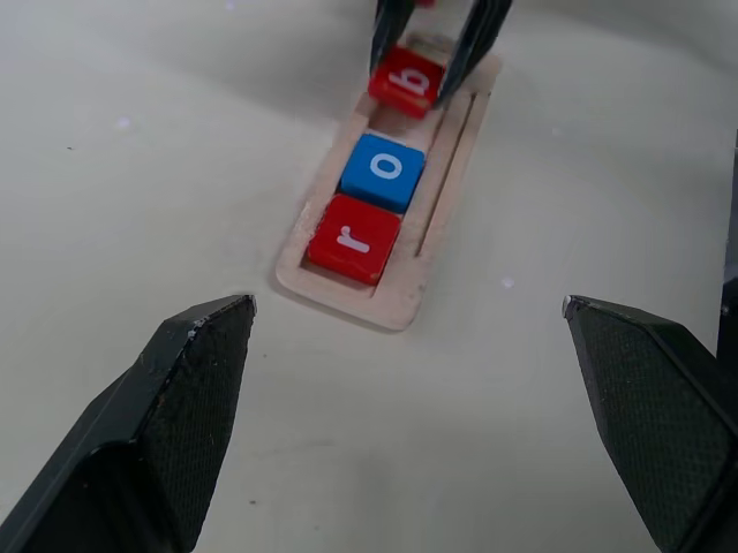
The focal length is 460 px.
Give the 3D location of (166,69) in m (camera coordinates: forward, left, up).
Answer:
(0.220, 0.099, 0.102)

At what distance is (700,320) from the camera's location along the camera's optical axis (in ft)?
0.639

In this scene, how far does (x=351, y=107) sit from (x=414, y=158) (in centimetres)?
4.5

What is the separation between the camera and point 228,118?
213 mm

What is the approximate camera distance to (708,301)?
0.656ft

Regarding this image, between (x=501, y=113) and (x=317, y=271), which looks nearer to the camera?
(x=317, y=271)

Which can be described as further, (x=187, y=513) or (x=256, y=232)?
(x=256, y=232)

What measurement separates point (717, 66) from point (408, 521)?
1.013 feet

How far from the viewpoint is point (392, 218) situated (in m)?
0.190

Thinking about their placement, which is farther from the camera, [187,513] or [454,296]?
[454,296]

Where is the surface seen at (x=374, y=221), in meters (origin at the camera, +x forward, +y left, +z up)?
(0.189, -0.002, 0.024)

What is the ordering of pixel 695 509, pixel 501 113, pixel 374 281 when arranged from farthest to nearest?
pixel 501 113, pixel 374 281, pixel 695 509

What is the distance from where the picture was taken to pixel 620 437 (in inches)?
3.13

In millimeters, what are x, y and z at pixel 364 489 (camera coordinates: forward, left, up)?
(154, 1, -72)

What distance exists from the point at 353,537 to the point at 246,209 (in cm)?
13.3

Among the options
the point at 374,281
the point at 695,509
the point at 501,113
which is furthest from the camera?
the point at 501,113

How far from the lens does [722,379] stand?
0.063 metres

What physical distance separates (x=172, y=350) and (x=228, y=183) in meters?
0.144

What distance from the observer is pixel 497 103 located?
233 millimetres

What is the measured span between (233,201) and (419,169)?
0.083 metres

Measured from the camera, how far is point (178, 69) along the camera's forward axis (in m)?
0.221

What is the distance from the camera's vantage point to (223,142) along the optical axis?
0.208 meters

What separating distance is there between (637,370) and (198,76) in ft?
0.739
